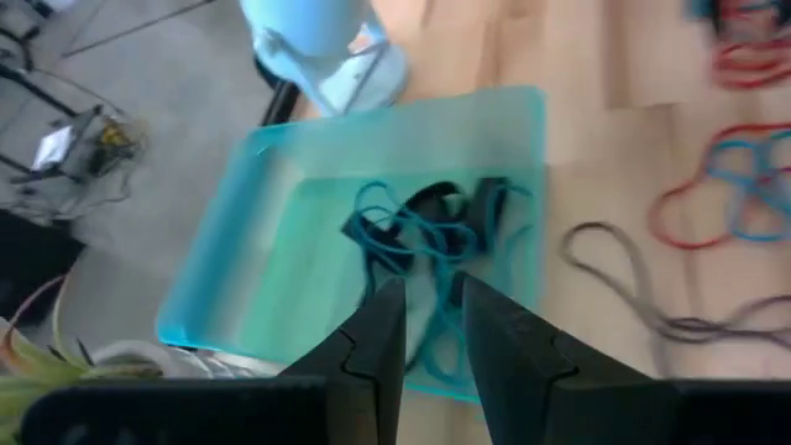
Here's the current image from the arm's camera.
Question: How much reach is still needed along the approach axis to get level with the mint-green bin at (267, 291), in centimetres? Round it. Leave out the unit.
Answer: 21

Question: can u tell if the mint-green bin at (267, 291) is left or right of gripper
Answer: left

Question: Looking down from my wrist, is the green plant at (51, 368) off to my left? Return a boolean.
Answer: True

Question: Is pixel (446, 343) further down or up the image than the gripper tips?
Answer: Down

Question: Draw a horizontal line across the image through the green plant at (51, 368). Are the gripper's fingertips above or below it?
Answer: Above

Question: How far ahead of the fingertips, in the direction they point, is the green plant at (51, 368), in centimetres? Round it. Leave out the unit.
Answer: 3

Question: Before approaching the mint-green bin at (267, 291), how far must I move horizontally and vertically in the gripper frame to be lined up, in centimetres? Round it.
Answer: left: 12; down: 11

